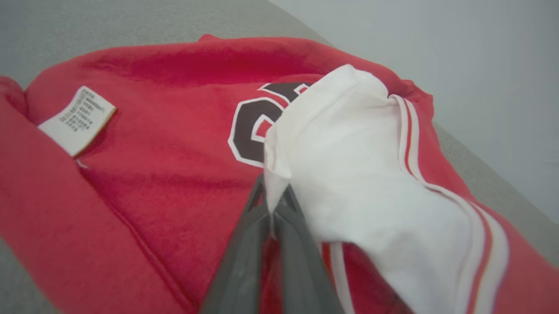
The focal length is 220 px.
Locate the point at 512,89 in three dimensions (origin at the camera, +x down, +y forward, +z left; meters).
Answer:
(-0.122, 0.292, -0.337)

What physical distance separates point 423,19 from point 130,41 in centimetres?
42.9

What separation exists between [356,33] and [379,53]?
0.224 feet

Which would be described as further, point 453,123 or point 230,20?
point 453,123

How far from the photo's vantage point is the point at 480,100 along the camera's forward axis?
0.327 m

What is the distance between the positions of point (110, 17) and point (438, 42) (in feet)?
1.500

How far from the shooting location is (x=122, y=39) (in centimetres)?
18.6

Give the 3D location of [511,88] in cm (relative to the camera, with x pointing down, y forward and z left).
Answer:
(-12.4, 29.3, -33.5)

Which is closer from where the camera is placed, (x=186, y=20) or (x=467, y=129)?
(x=186, y=20)

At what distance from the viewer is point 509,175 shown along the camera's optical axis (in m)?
0.328

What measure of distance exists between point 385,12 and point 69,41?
18.48 inches

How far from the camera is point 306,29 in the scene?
0.872 ft

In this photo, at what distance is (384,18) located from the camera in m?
0.390

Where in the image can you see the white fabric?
(349, 174)

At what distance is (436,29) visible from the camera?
33.6cm

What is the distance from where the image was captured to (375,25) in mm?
406

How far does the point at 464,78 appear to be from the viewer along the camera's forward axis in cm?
33.3
